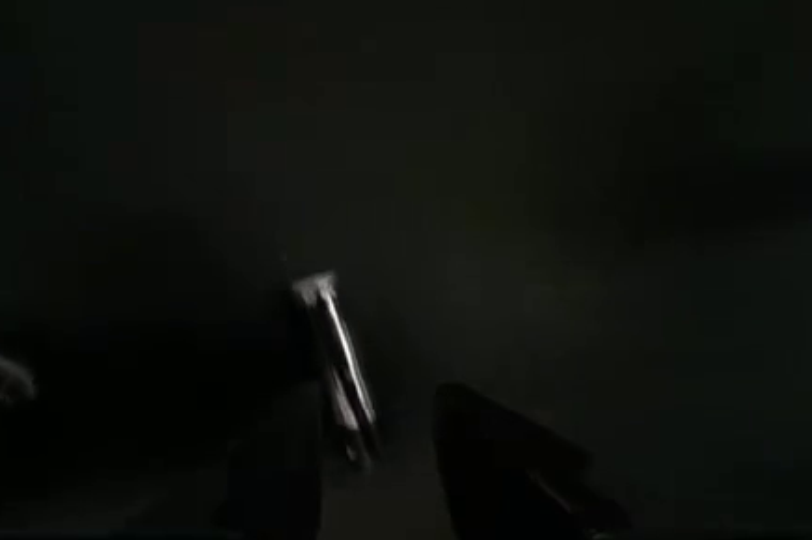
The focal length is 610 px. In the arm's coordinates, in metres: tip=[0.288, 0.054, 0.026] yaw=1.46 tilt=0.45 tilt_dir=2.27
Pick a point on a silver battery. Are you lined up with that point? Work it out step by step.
Silver battery: pixel (336, 365)
Going straight down, the gripper lands at: (336, 390)
Gap right in the picture ≈ 0.000 m
Gap up in the picture ≈ 0.005 m
Picture right, in the arm's axes = (cos(yaw), sin(yaw)) = (cos(1.46), sin(1.46)) = (0.111, 0.994)
Picture up, in the arm's axes = (-sin(yaw), cos(yaw)) = (-0.994, 0.111)
Move = gap right · picture right + gap up · picture up = 0.000 · (0.111, 0.994) + 0.005 · (-0.994, 0.111) = (-0.005, 0.001) m
Target = tip + move = (0.288, 0.054) + (-0.005, 0.001) = (0.283, 0.055) m
Distance to move = √((-0.005)² + 0.001²) = 0.005 m
Lined up (within 0.02 m)? 0.005 < 0.02, so yes
